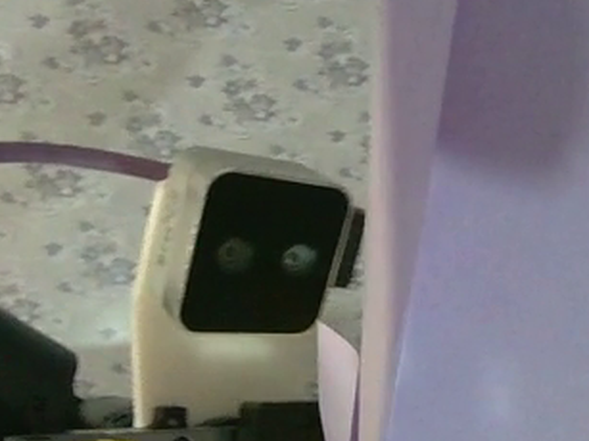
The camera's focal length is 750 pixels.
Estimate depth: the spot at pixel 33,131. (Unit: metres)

The camera is 0.615 metres from the spot at pixel 33,131.

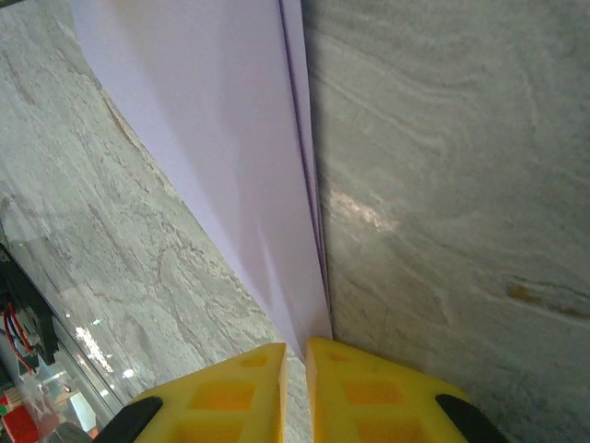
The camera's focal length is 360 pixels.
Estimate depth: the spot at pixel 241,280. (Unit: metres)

The camera is 0.103 metres from the spot at pixel 241,280.

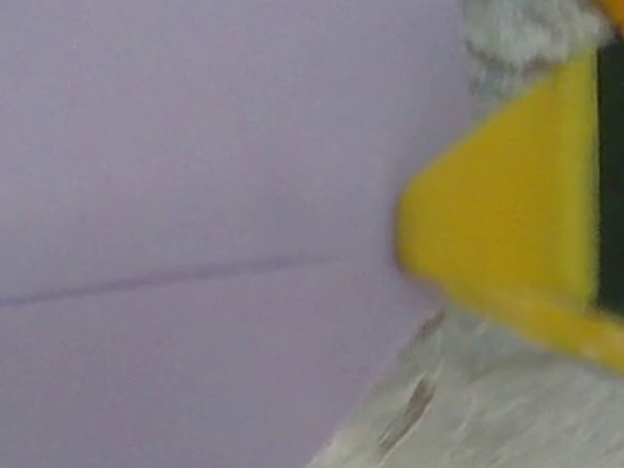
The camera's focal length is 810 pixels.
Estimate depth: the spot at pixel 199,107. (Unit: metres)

The camera is 0.145 metres from the spot at pixel 199,107.

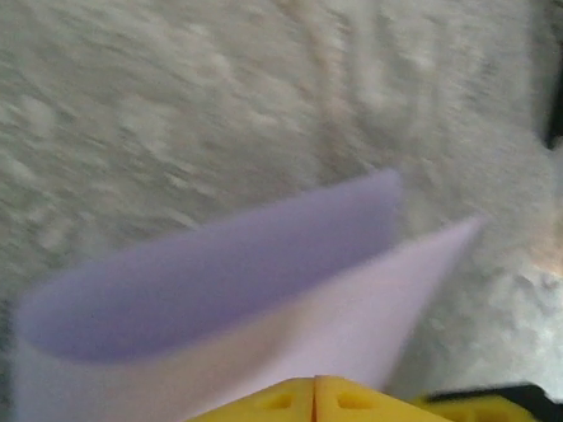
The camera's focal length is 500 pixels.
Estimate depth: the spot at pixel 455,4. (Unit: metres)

The camera is 0.124 metres from the spot at pixel 455,4.

